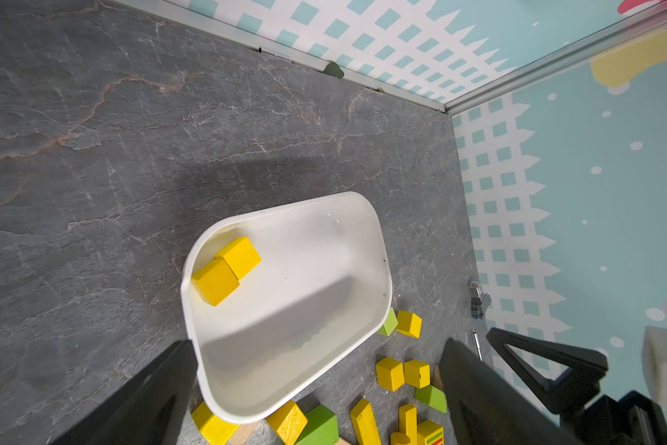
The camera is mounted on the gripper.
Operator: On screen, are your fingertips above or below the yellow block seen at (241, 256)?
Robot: Below
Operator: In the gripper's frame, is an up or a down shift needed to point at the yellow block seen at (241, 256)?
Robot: Down
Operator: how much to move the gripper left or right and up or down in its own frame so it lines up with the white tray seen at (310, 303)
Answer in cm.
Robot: Left by 0.6 centimetres, then down by 16.3 centimetres
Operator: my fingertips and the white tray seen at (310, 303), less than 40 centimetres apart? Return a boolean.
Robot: True
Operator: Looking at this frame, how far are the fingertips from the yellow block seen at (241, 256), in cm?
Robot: 18.1 centimetres
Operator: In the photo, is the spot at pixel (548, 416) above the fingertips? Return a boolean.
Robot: False
